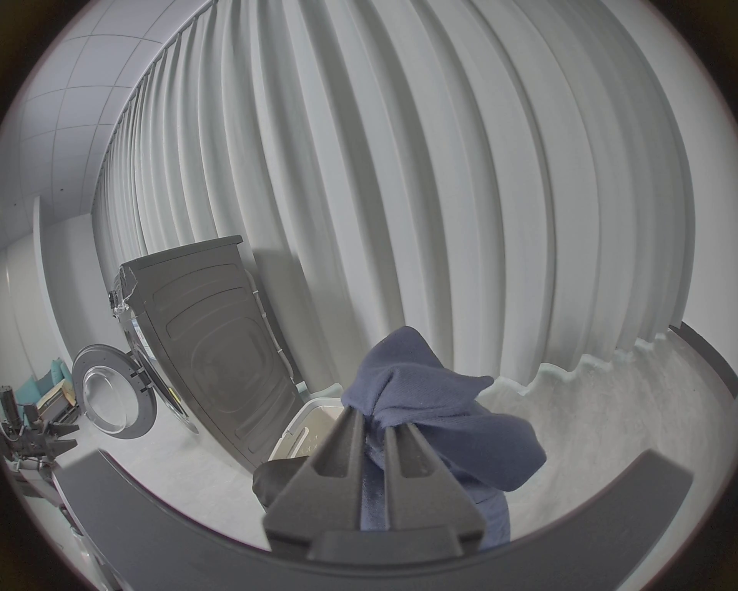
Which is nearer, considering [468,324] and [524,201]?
[524,201]

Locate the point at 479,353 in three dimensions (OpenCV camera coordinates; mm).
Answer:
(421, 223, 691)

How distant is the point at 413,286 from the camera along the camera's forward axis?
67.8cm

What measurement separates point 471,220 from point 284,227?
69.9 centimetres

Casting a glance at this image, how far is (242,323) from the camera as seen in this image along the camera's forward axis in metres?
0.59

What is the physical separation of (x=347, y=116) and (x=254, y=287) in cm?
67.4

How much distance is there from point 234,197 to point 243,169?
161mm

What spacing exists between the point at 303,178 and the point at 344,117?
0.843 feet

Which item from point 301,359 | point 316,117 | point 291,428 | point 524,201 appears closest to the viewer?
point 291,428

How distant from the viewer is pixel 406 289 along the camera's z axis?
28.10 inches

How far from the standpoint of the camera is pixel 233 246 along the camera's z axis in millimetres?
585

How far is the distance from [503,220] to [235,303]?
92.7cm

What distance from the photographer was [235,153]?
61.0 cm

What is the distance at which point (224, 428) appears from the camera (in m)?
0.44

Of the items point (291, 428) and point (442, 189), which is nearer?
point (291, 428)

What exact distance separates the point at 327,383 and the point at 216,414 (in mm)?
604

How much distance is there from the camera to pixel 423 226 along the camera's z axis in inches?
23.13

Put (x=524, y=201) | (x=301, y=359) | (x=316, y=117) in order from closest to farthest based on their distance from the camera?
(x=524, y=201)
(x=316, y=117)
(x=301, y=359)

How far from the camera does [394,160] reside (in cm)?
53.1

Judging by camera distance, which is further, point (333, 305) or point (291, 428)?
point (333, 305)

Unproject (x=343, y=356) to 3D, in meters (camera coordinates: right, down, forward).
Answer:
(-0.113, 0.268, 0.852)

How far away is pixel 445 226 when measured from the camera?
2.070ft

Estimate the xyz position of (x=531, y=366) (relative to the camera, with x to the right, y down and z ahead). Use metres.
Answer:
(0.647, 0.286, 0.638)
